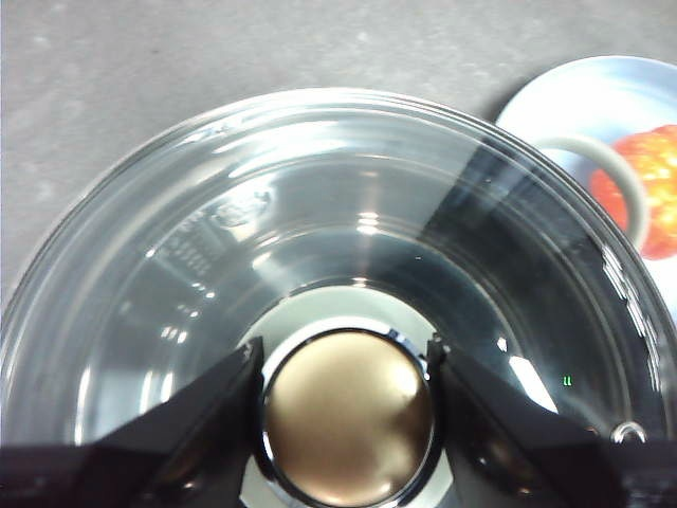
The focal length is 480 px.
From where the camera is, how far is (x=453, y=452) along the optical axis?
0.359 ft

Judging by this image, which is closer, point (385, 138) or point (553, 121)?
point (385, 138)

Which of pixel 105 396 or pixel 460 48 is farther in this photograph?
pixel 460 48

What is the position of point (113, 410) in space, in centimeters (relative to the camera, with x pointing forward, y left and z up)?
(19.3, 9.3, -6.2)

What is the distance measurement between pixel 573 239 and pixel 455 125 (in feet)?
0.211

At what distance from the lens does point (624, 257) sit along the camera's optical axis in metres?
0.180

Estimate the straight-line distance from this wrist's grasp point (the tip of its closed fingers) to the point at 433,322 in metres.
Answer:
0.088

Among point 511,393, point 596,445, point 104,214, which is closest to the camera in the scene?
point 596,445

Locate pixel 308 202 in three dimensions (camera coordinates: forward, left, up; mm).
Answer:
(201, 16, 22)

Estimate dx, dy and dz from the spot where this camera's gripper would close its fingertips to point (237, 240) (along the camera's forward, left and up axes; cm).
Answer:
(6.8, 4.6, 3.3)

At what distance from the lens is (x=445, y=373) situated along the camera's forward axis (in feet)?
0.364

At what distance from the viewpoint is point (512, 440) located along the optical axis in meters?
0.080

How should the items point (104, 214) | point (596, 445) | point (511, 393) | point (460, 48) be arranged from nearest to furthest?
point (596, 445) < point (511, 393) < point (104, 214) < point (460, 48)

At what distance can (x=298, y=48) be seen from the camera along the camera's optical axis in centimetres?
37.3

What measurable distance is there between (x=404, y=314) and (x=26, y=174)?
33.8 centimetres

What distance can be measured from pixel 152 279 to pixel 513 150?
154mm

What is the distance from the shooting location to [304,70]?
36.8cm

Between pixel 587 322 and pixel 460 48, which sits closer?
pixel 587 322

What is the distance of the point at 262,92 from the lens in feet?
1.187

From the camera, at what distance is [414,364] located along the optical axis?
10.7 cm

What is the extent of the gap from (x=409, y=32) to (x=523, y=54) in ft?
0.290

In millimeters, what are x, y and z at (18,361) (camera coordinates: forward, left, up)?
(171, 116, -38)

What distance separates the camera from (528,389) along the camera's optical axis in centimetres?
20.1

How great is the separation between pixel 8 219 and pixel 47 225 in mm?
29

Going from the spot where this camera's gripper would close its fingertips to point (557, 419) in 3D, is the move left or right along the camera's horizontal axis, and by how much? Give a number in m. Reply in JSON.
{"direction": "right", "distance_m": 0.038}

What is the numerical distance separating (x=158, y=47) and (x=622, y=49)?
1.174ft

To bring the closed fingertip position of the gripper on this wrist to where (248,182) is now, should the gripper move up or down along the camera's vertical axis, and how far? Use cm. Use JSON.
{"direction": "up", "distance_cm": 5.6}
